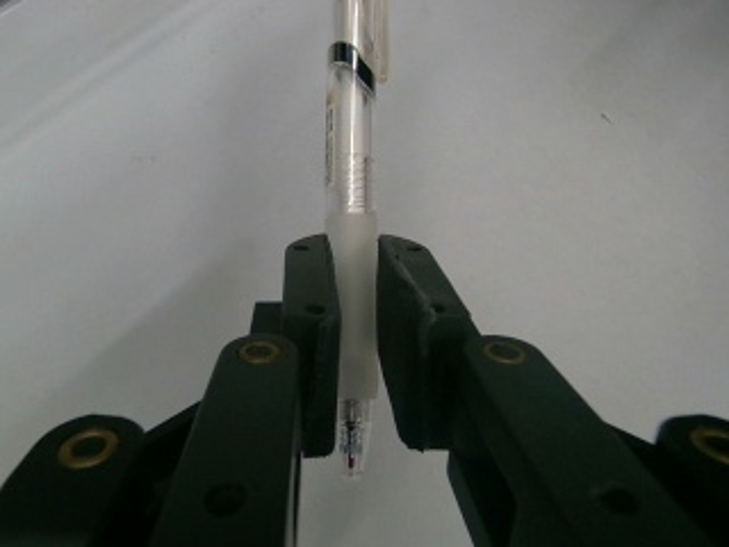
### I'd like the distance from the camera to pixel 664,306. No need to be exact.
19 cm

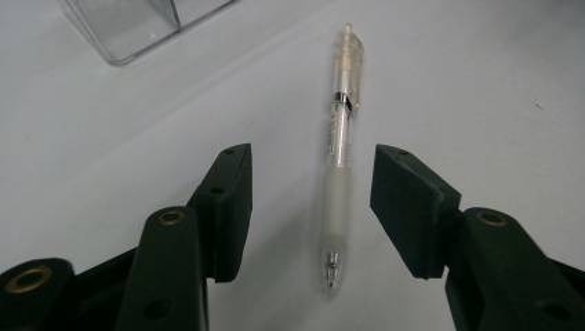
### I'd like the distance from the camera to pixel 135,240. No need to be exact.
13 cm

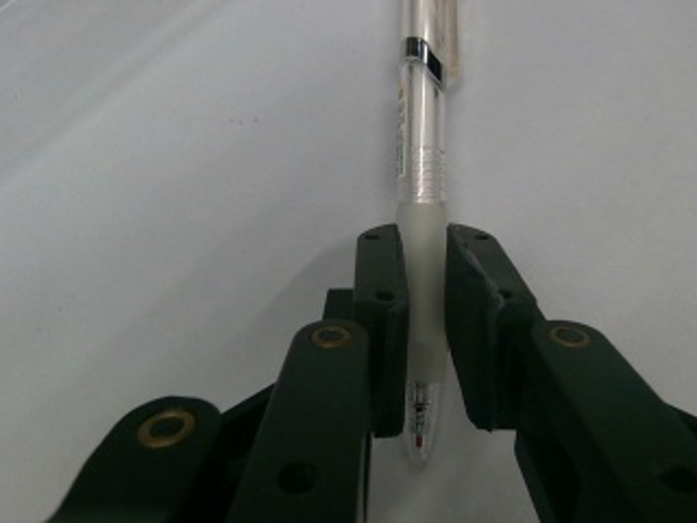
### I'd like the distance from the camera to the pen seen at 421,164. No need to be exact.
10 cm

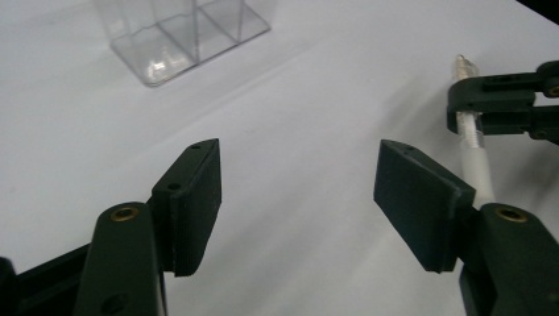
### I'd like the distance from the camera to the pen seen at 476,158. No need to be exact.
16 cm

